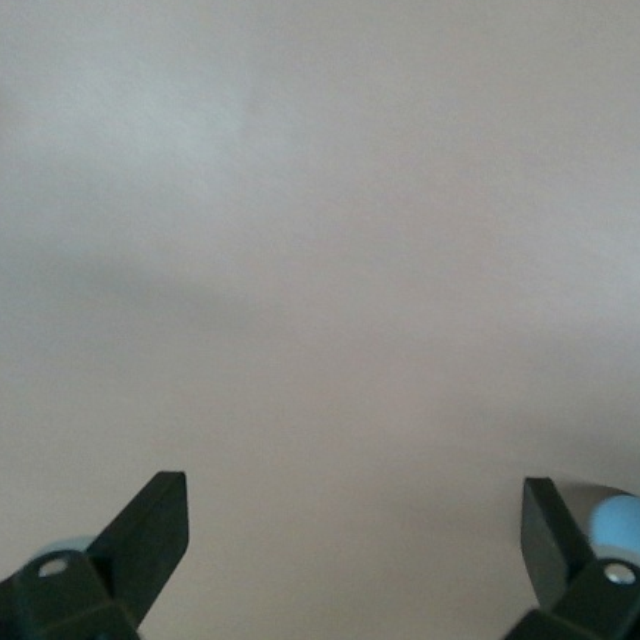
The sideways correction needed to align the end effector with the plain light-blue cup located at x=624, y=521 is 7.3 inches to the right.
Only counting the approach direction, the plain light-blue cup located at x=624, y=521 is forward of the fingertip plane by 9.9 inches.
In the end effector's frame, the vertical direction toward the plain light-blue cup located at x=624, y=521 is down.
